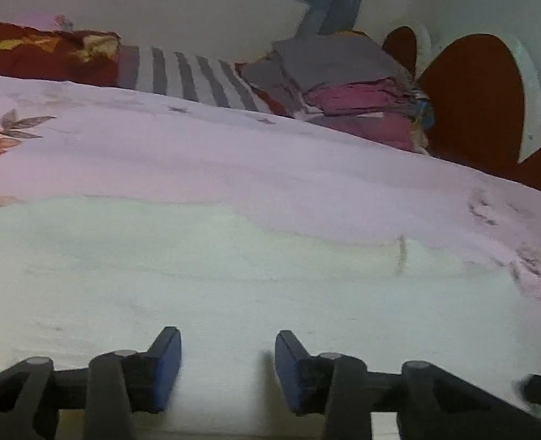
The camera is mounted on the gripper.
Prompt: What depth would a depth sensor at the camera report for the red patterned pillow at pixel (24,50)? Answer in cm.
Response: 87.2

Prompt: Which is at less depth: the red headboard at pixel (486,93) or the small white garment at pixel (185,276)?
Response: small white garment

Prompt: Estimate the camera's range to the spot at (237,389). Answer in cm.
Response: 15.9

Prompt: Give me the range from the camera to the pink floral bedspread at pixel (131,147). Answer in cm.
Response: 28.5

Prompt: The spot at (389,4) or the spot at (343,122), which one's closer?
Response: spot at (343,122)

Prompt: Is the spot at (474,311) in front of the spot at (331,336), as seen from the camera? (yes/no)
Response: No

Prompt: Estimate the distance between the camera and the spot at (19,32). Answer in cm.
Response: 99.6

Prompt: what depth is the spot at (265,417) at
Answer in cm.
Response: 15.3

